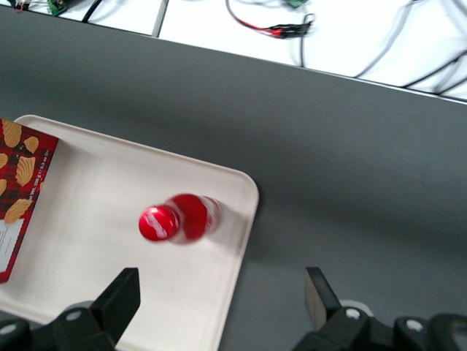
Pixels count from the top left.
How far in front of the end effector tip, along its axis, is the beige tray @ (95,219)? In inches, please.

9 in

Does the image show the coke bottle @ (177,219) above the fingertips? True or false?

true

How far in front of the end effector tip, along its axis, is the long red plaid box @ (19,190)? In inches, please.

8 in

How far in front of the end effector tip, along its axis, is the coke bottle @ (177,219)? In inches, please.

2 in

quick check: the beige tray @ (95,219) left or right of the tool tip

left

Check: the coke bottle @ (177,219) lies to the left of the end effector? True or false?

true

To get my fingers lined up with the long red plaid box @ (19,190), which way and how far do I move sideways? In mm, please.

left 279 mm

